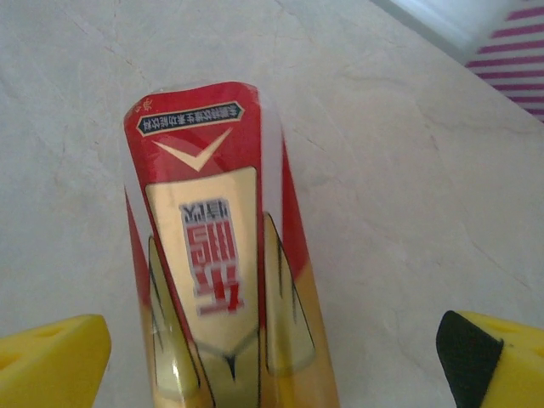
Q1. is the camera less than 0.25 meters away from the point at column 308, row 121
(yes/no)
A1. yes

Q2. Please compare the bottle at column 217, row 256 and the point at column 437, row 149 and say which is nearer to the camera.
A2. the bottle at column 217, row 256

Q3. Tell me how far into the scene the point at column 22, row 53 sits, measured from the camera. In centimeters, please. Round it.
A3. around 20 centimeters

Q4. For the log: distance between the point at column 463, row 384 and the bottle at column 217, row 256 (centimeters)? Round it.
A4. around 8 centimeters

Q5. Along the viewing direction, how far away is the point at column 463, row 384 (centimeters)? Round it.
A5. around 8 centimeters

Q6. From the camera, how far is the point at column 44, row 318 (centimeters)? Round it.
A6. around 16 centimeters

